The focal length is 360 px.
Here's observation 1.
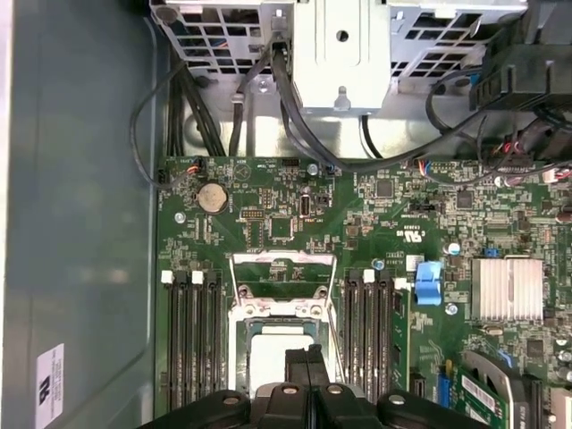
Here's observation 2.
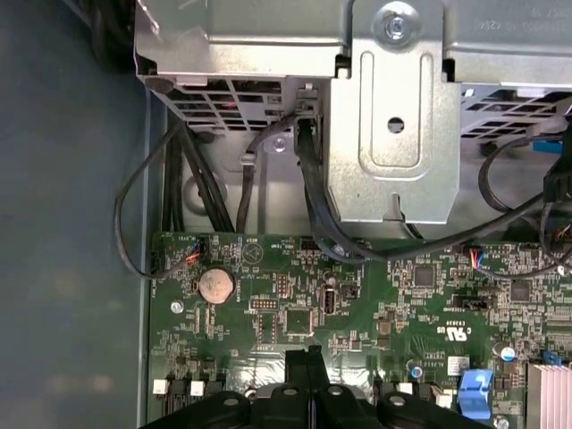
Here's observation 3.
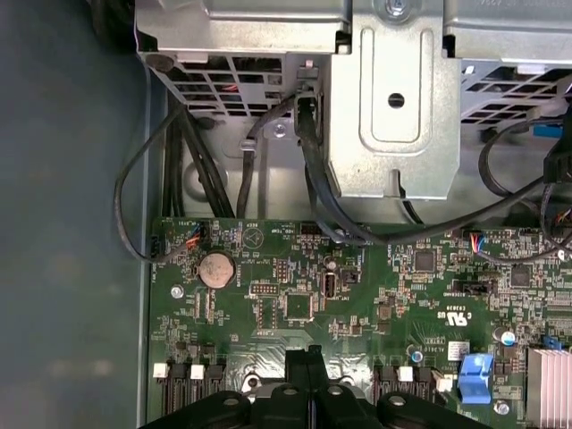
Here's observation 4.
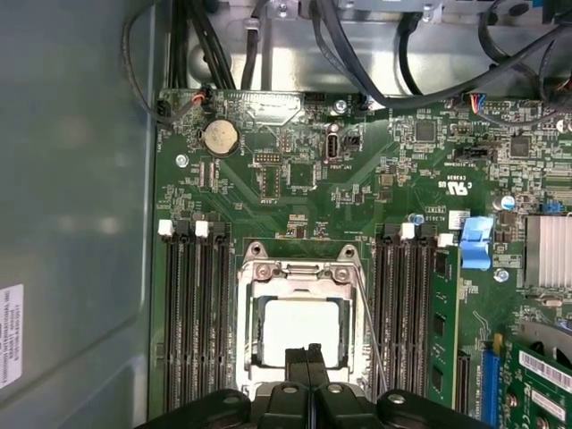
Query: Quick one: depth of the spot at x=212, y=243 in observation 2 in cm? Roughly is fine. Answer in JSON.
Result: {"result_cm": 21}
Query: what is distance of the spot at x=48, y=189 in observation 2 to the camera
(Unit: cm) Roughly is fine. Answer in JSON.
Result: {"result_cm": 12}
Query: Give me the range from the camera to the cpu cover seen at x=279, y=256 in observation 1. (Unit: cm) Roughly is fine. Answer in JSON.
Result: {"result_cm": 25}
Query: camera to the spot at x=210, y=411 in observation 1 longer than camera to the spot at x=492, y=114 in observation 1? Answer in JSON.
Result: {"result": false}
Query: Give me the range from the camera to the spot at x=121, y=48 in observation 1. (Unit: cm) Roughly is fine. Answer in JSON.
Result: {"result_cm": 20}
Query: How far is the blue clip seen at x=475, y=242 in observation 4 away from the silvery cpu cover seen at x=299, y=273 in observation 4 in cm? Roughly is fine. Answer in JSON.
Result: {"result_cm": 11}
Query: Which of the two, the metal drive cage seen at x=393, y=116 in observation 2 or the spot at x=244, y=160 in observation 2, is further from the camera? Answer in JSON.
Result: {"result": "spot at x=244, y=160 in observation 2"}
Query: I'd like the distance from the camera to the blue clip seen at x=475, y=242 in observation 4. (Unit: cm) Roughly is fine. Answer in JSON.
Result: {"result_cm": 21}
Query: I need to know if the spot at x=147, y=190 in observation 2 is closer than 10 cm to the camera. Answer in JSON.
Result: {"result": false}
